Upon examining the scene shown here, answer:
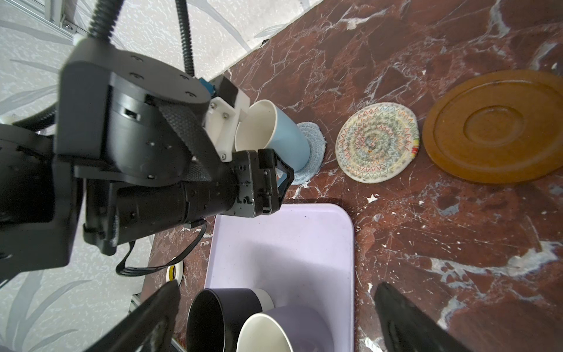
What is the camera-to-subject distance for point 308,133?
0.346 m

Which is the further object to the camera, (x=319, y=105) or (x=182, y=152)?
(x=319, y=105)

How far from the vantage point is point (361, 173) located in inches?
10.54

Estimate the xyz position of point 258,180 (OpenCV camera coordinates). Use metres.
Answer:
(-0.016, 0.003, 0.205)

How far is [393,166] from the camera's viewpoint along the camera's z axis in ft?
0.804

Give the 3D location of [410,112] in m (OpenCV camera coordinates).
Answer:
(0.171, -0.076, 0.248)

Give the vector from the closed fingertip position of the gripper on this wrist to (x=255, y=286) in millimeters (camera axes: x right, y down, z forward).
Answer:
(-30, 127, 249)

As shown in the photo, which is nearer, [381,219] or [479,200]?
[479,200]

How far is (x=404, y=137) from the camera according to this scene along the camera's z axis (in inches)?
9.66

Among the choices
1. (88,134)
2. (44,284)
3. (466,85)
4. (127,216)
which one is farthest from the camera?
(44,284)

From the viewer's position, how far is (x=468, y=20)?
23.7cm

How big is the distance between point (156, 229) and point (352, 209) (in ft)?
0.754

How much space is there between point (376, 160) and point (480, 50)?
15.4 cm

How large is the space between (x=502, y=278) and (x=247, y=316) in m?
0.264

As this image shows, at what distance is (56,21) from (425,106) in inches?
36.86

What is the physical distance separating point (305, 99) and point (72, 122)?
1.121ft

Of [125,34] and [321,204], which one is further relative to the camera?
[125,34]

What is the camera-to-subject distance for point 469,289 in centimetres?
18.4

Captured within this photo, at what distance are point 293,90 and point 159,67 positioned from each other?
319mm

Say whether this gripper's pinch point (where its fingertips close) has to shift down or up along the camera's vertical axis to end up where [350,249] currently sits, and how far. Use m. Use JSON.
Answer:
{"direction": "down", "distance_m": 0.035}

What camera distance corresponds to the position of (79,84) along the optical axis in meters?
0.091

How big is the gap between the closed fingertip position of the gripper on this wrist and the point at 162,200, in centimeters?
10.6

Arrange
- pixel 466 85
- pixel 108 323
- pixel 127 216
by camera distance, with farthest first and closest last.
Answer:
1. pixel 108 323
2. pixel 466 85
3. pixel 127 216

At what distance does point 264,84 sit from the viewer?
47.8 cm

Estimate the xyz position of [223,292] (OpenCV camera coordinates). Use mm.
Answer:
(-67, 144, 265)

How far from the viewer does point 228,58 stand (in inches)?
25.49

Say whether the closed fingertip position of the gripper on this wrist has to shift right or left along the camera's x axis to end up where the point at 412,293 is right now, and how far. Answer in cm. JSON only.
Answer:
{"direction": "right", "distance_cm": 14.7}
